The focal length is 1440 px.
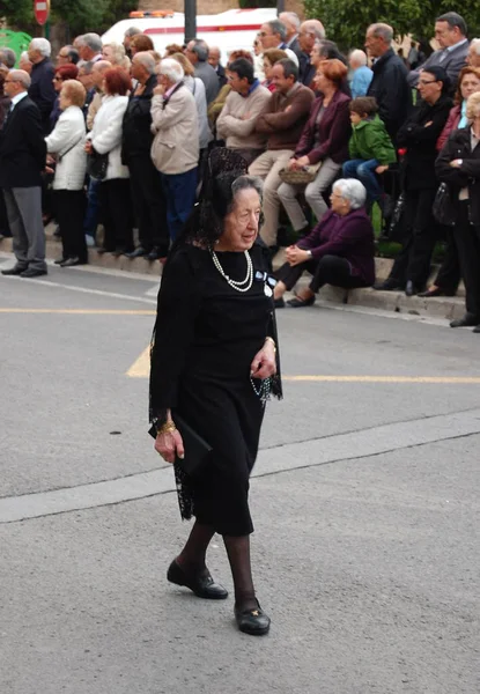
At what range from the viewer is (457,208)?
12.1 m

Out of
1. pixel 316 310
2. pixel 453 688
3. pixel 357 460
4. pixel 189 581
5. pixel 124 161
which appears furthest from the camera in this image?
pixel 124 161

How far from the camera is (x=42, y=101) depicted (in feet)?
57.1

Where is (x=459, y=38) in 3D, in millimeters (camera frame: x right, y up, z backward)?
(2040, 2862, -13391)

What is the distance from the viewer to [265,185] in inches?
562

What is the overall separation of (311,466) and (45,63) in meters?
11.1

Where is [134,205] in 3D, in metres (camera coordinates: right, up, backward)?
(-1.13, 1.52, -15.52)

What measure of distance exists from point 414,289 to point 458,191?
1267 mm

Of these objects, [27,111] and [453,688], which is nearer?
[453,688]

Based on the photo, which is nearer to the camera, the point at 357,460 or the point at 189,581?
the point at 189,581

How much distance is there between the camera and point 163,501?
272 inches

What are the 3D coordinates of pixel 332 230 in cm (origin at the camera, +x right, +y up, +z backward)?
(83, 105, -1301)

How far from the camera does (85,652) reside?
16.6ft

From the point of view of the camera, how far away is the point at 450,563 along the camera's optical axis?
605 cm

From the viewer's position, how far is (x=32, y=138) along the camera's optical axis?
1482 cm

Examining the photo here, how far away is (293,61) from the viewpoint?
14016mm

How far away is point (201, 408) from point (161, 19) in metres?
27.8

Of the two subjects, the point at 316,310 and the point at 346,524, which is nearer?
the point at 346,524

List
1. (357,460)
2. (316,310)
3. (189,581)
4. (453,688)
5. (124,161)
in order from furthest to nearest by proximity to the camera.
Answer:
(124,161), (316,310), (357,460), (189,581), (453,688)

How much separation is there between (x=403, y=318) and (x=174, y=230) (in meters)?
3.53

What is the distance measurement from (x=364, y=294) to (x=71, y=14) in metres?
32.5

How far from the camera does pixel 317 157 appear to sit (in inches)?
539

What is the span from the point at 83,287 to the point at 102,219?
2016 millimetres
